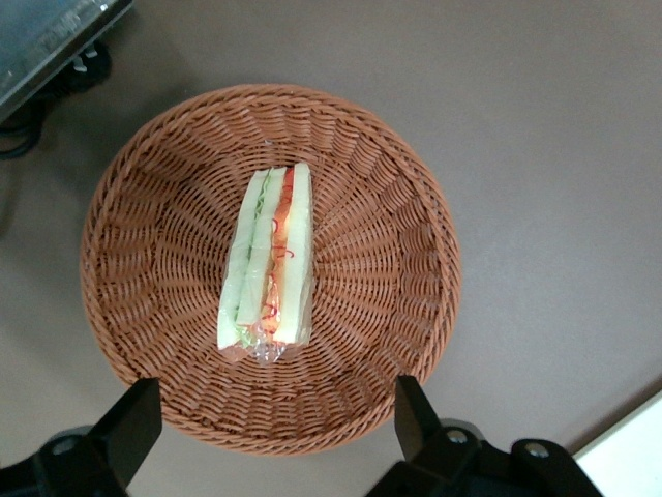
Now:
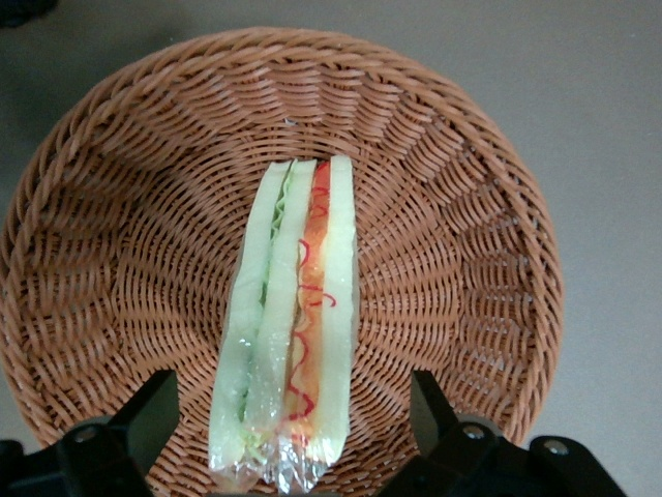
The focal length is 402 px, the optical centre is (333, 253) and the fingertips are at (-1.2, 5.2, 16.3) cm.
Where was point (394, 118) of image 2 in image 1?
[336, 136]
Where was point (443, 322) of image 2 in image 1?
[387, 278]
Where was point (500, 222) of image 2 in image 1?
[413, 202]
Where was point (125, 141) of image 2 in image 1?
[159, 162]
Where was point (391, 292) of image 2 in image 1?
[346, 257]
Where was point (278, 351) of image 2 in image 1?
[258, 284]
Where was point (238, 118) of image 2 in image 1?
[232, 142]
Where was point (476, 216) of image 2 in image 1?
[400, 199]
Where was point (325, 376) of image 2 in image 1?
[285, 296]
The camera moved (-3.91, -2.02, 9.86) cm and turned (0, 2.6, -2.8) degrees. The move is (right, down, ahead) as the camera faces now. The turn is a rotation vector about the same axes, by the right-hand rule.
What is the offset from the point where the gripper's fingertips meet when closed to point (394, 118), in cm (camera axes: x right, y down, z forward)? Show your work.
Same point in image 1: (336, 136)
Lens distortion: small
Corrected for the turn = (336, 136) rotated by (0, -2.6, 2.8) degrees = (323, 136)
Disparity in x = 323 - 394 = -71 px
Pixels from centre = 323 - 333 = -10 px
Depth = (focal length × move right - pixels from centre × move ahead) / disparity = (402 × (-3.91) - (-10) × 9.86) / (-71) = (-1571.82 - (-98.6)) / (-71) = -1473.22 / (-71) = 20.7 cm
Right of the camera = (x - centre x) × depth / focal length = (394 - 333) × 20.7 / 402 = 3.1 cm
Down from the camera = (y - centre y) × depth / focal length = (118 - 253) × 20.7 / 402 = -7.0 cm
Offset = (right, down, depth) - fingertips = (3.1, -7.0, 20.7) - (-1.2, 5.2, 16.3) = (4.3, -12.2, 4.4) cm
Is that point where the fingertips would close? no
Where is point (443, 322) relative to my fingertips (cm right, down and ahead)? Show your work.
Same point in image 1: (387, 278)
Lens distortion: small
Corrected for the turn = (387, 278) rotated by (0, -2.6, 2.8) degrees = (367, 280)
Disparity in x = 367 - 443 = -76 px
Pixels from centre = 367 - 333 = 34 px
Depth = (focal length × move right - pixels from centre × move ahead) / disparity = (402 × (-3.91) - 34 × 9.86) / (-76) = (-1571.82 - 335.24) / (-76) = -1907.06 / (-76) = 25.1 cm
Right of the camera = (x - centre x) × depth / focal length = (443 - 333) × 25.1 / 402 = 6.9 cm
Down from the camera = (y - centre y) × depth / focal length = (322 - 253) × 25.1 / 402 = 4.3 cm
Offset = (right, down, depth) - fingertips = (6.9, 4.3, 25.1) - (-1.2, 5.2, 16.3) = (8.1, -0.9, 8.8) cm
Is that point where the fingertips would close? no
